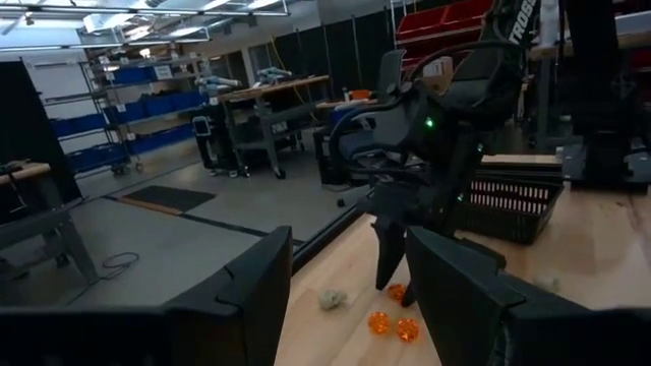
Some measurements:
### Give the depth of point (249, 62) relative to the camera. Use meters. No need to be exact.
It's about 5.27 m away.

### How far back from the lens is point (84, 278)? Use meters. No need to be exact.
2.18 m, roughly.

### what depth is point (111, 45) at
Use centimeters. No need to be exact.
Depth: 505 cm.

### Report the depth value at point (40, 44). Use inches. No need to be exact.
Estimated at 178 in.

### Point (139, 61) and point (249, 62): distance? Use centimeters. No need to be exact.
It's about 173 cm.

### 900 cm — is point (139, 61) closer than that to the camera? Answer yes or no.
Yes

